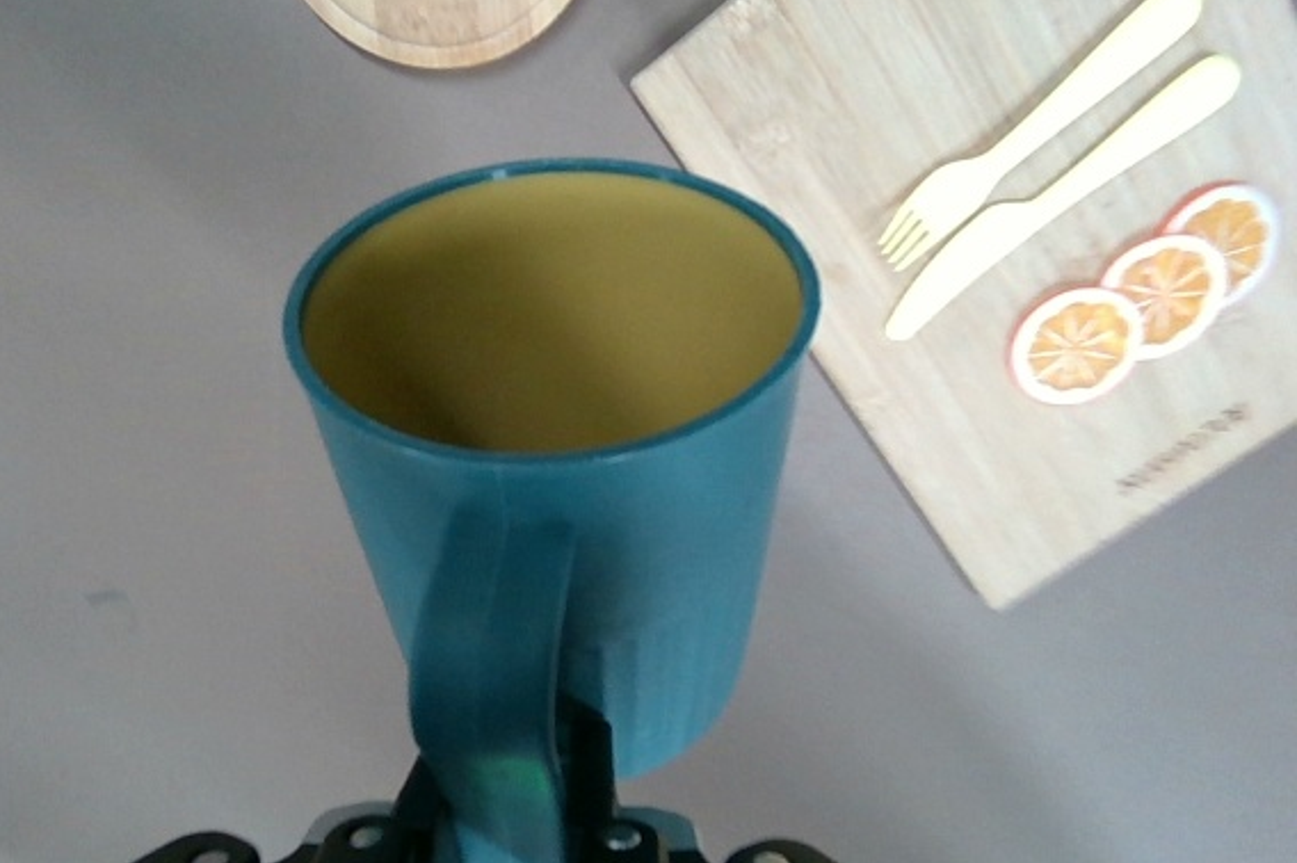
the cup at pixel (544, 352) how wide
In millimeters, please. 66 millimeters
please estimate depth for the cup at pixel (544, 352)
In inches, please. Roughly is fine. 7 inches
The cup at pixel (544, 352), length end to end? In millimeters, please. 109 millimeters
